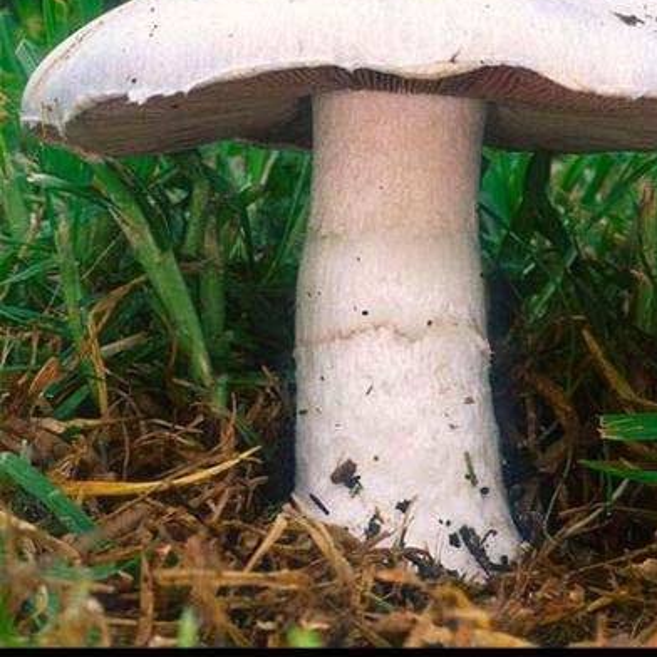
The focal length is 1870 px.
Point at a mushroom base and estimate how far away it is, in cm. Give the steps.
Pixel: (399, 332)
Edge pixels: (382, 94), (416, 547)
Size in the image = sqrt((416 - 382)^2 + (547 - 94)^2) = 454 px
Physical size ≈ 5.9 cm
Distance from the camera = focal length * physical size / size in the image = 1870 * 5.9 / 454 = 24.3 cm
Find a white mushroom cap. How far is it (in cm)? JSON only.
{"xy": [404, 44], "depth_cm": 20.5}
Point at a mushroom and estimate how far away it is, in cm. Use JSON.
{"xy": [404, 171], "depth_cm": 24.2}
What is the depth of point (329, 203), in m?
0.247
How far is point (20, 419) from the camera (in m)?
0.242
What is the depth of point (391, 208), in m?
0.243
